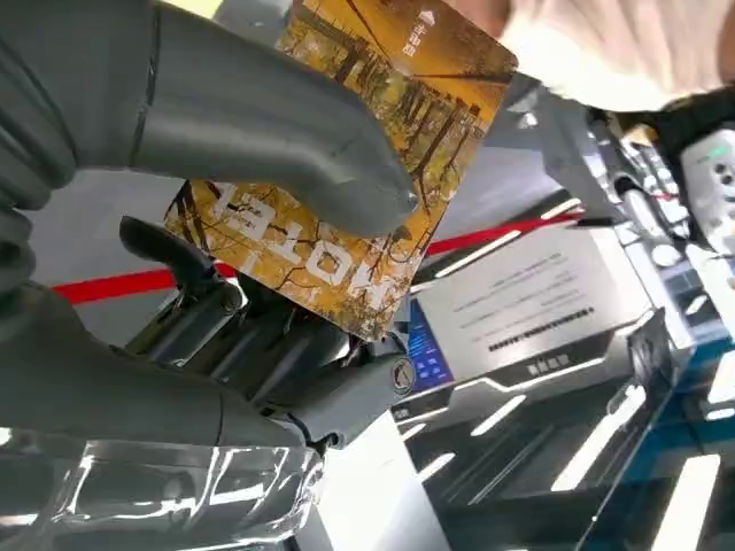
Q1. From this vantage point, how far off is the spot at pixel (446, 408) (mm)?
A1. 8697 mm

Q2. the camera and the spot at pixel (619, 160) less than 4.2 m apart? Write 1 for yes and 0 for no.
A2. 1

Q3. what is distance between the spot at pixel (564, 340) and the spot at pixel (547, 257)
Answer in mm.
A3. 1304 mm

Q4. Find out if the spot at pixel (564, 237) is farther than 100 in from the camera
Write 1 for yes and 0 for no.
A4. 1

